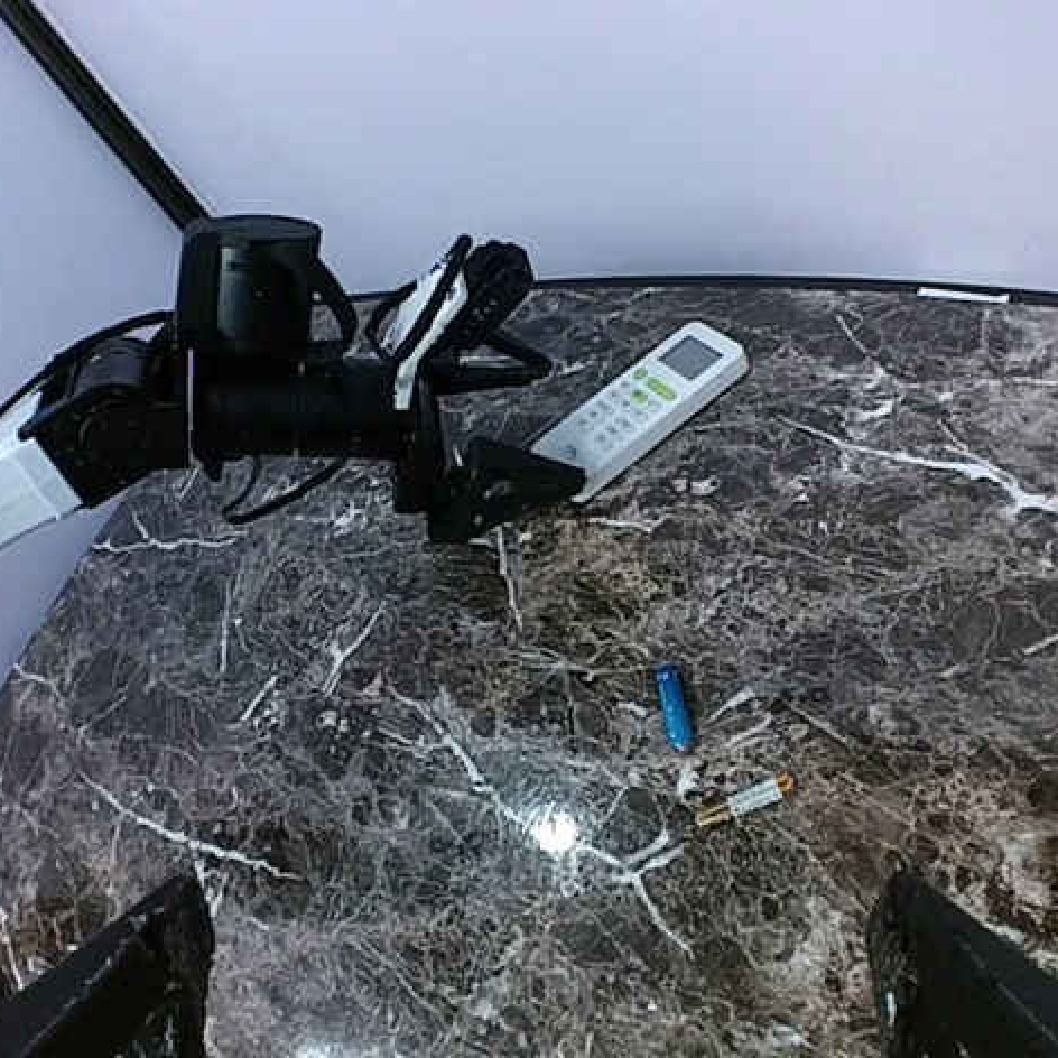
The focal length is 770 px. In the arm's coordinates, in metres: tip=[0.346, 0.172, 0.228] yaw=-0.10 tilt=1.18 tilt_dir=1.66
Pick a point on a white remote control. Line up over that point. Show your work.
White remote control: at (695, 364)
Spot straight below the gripper: (780, 1006)
Error right in the image ≈ 0.014 m, after correcting for the viewing angle (in raw pixels, the point is left of the landing spot)
Error up in the image ≈ 0.347 m
Image right, in the arm's axes = (cos(yaw), sin(yaw)) = (cos(-0.10), sin(-0.10)) = (0.995, -0.100)
Image up, in the arm's axes = (-sin(yaw), cos(yaw)) = (0.100, 0.995)
Move = error right × image right + error up × image up = 0.014 × (0.995, -0.100) + 0.347 × (0.100, 0.995) = (0.049, 0.344) m
Target = tip + move = (0.346, 0.172) + (0.049, 0.344) = (0.395, 0.516) m
Length of the move = √(0.049² + 0.344²) = 0.347 m
Lined up already (within 0.02 m)? 0.347 ≥ 0.02, so no
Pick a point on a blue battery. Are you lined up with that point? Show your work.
Blue battery: at (671, 682)
Spot straight below the gripper: (780, 1006)
Error right in the image ≈ -0.029 m
Error up in the image ≈ 0.151 m
Image right, in the arm's axes = (cos(yaw), sin(yaw)) = (cos(-0.10), sin(-0.10)) = (0.995, -0.100)
Image up, in the arm's axes = (-sin(yaw), cos(yaw)) = (0.100, 0.995)
Move = error right × image right + error up × image up = -0.029 × (0.995, -0.100) + 0.151 × (0.100, 0.995) = (-0.014, 0.153) m
Target = tip + move = (0.346, 0.172) + (-0.014, 0.153) = (0.332, 0.325) m
Length of the move = √((-0.014)² + 0.153²) = 0.154 m
Lined up (within 0.02 m)? 0.154 ≥ 0.02, so no
